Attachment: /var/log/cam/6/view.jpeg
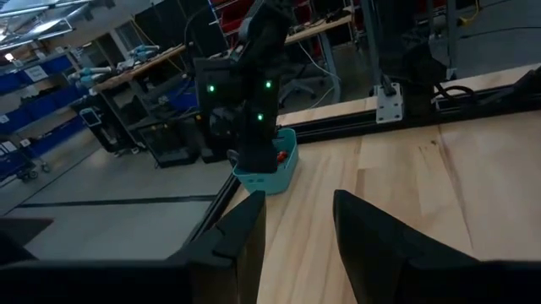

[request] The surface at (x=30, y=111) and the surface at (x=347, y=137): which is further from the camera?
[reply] The surface at (x=30, y=111)
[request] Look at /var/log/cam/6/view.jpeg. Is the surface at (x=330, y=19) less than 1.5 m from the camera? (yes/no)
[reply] No
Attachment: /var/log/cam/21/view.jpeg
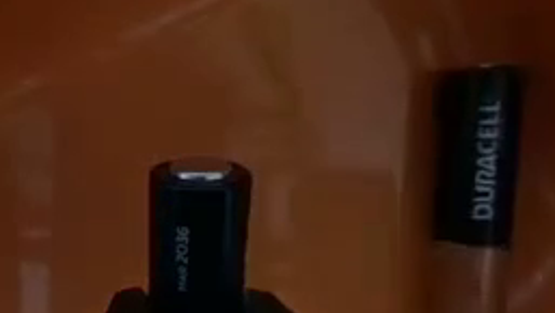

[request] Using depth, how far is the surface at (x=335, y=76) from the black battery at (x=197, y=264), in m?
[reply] 0.06 m
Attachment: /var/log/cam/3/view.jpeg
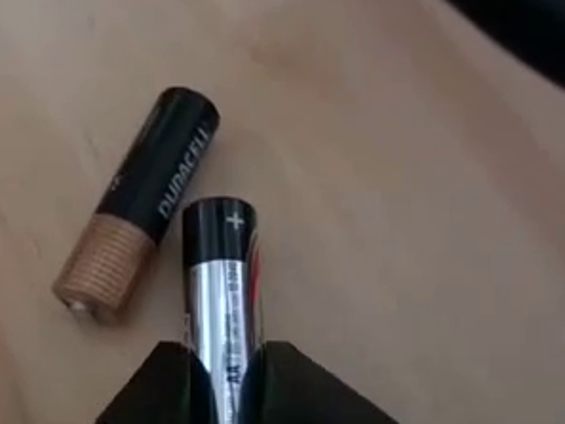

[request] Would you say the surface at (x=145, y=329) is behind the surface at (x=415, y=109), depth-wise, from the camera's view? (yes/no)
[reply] No
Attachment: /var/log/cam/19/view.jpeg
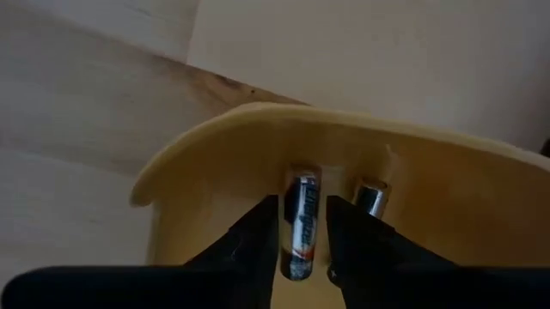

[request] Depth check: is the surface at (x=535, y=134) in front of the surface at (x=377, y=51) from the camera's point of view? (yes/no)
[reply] No
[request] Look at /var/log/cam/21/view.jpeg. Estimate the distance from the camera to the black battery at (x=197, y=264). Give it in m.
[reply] 0.09 m
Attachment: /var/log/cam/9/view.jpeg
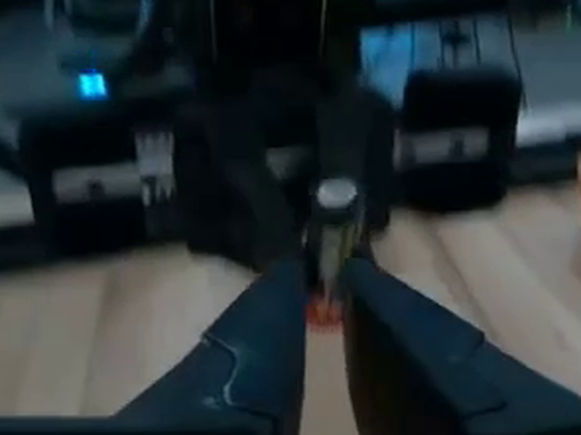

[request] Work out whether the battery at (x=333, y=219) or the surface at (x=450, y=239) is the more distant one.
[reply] The surface at (x=450, y=239)
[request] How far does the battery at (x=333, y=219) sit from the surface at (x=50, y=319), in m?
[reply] 0.42 m
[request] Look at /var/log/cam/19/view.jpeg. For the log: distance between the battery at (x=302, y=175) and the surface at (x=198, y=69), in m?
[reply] 0.05 m
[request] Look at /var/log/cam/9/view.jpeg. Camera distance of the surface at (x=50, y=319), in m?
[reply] 0.51 m
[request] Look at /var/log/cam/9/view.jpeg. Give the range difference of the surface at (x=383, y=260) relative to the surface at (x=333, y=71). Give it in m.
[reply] 0.30 m
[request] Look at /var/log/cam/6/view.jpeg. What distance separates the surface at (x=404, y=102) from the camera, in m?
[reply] 0.54 m
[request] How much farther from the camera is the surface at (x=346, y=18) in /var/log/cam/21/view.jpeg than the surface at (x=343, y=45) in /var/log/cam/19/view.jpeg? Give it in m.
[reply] 0.04 m
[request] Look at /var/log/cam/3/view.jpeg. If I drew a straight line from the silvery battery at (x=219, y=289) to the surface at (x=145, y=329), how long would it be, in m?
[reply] 0.02 m
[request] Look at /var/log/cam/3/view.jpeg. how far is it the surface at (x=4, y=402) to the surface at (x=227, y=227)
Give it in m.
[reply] 0.05 m
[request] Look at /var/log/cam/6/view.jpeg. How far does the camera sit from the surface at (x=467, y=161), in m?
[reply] 0.41 m
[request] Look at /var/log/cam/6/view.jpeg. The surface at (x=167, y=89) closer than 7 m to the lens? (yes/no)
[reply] Yes
